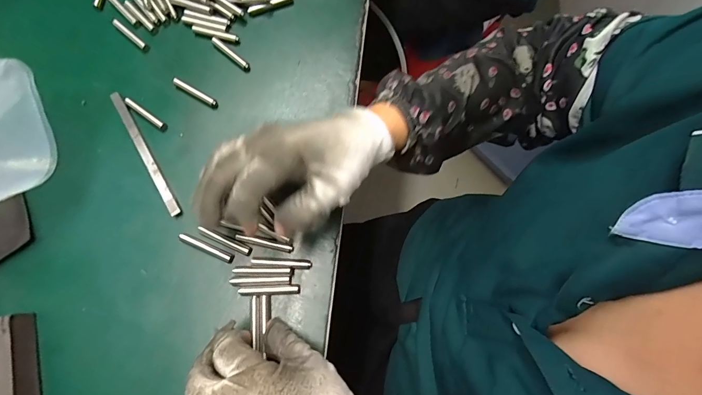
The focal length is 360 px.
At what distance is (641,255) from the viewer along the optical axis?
17.4 cm

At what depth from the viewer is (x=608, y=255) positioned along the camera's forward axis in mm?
183

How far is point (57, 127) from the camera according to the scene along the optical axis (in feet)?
1.080

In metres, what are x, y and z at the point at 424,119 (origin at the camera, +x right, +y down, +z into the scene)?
(0.055, -0.059, 0.273)

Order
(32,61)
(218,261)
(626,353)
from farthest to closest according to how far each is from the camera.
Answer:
1. (32,61)
2. (218,261)
3. (626,353)

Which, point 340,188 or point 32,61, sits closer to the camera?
point 340,188

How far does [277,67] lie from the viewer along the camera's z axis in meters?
0.354

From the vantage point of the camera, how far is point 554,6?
0.930 meters

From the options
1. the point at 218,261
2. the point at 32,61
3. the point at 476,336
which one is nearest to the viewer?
the point at 476,336

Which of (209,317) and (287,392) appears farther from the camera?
(209,317)

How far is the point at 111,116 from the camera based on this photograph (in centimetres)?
32.7

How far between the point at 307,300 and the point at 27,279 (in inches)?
9.18

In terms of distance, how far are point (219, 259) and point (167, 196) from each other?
0.073 meters

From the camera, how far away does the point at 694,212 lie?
160 millimetres

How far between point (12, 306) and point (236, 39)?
30.1cm

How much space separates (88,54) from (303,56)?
0.216 meters

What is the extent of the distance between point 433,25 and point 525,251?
55.7cm

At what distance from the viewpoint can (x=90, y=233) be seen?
302 millimetres

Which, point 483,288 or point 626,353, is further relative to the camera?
point 483,288

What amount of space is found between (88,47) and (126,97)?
0.081m

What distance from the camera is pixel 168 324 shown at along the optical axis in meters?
0.284

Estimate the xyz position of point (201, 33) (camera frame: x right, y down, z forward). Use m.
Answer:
(-0.151, -0.166, 0.356)

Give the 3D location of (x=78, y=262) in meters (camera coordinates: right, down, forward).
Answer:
(-0.231, 0.055, 0.295)
